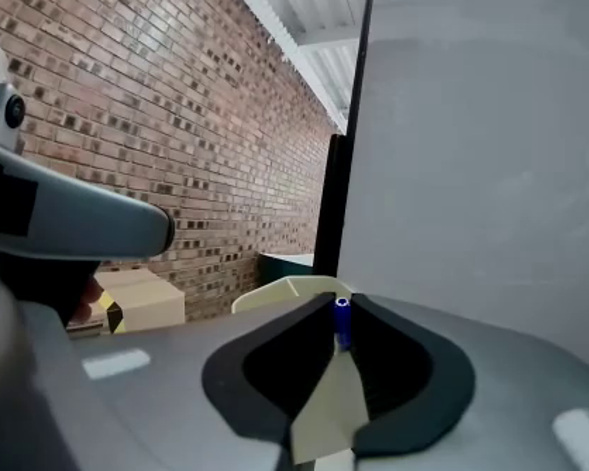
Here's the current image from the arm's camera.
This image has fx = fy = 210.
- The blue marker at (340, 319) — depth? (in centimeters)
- The blue marker at (340, 319) has a depth from the camera of 10.5 cm.
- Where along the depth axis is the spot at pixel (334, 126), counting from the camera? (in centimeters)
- In this image, the depth of the spot at pixel (334, 126) is roughly 287.3 cm.
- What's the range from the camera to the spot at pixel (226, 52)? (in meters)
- The depth of the spot at pixel (226, 52) is 1.134 m.
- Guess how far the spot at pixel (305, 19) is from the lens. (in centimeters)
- The spot at pixel (305, 19) lies at roughly 150.9 cm from the camera.
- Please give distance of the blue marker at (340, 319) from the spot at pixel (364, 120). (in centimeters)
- From the blue marker at (340, 319) to the spot at pixel (364, 120) it is 20.0 cm.
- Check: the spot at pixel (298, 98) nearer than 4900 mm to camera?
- yes
